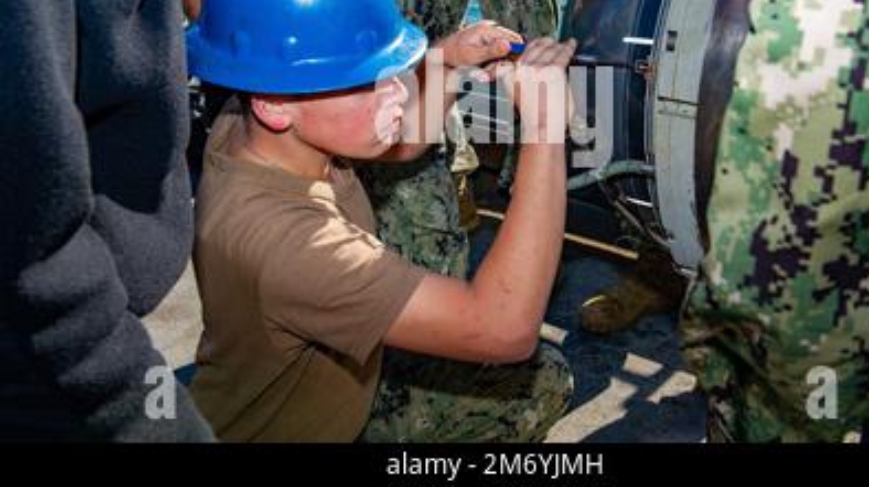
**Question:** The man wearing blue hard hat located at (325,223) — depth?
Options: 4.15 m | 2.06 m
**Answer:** 2.06 m

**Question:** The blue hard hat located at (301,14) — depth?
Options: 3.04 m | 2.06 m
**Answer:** 2.06 m

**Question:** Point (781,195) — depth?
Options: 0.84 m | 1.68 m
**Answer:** 1.68 m

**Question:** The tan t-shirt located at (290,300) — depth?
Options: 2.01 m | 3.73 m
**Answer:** 2.01 m

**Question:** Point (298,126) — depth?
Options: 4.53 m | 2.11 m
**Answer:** 2.11 m

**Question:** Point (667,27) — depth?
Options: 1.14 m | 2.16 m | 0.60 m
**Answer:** 2.16 m

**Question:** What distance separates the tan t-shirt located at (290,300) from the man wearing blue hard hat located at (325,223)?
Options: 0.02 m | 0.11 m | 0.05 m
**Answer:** 0.11 m

